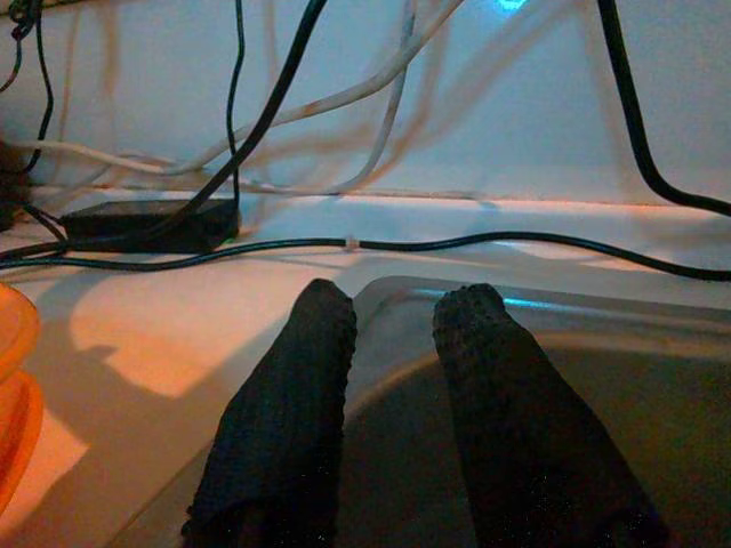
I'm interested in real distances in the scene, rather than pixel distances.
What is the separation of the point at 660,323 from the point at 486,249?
11.5cm

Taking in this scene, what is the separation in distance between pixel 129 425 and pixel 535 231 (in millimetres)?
255

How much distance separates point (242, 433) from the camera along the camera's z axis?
63 mm

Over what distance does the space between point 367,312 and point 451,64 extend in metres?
0.172

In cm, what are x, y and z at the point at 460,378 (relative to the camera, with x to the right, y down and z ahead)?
(1.8, 2.0, 8.4)

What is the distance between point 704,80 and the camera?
0.248 meters

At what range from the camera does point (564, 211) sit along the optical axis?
29.5 centimetres

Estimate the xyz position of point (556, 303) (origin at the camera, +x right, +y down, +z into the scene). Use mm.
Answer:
(101, 18, 240)

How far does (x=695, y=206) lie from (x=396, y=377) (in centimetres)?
16.7

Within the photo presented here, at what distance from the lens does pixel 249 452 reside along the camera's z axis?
60mm

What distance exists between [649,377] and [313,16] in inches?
9.39

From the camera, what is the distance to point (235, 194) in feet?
1.257

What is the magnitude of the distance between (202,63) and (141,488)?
0.319 metres

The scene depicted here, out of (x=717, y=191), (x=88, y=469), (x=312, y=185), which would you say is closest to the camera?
(x=88, y=469)

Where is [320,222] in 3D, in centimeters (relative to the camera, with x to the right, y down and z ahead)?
(-3.6, -3.8, 36.0)

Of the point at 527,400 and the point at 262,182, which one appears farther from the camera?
the point at 262,182

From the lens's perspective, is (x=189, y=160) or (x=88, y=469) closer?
(x=88, y=469)

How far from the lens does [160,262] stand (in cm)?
34.0

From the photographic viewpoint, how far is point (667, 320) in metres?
0.222

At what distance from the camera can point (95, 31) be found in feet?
1.265

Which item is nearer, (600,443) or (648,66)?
(600,443)

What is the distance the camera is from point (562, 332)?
0.221m

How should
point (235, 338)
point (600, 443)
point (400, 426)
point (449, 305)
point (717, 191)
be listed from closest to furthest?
point (600, 443), point (449, 305), point (400, 426), point (235, 338), point (717, 191)
